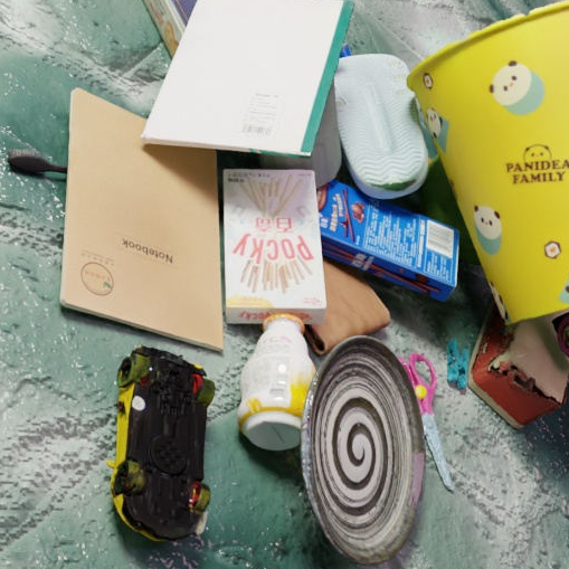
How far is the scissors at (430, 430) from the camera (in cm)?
94.7
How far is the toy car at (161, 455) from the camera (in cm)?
72.8
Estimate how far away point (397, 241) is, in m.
0.972
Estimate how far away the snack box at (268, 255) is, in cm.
90.1
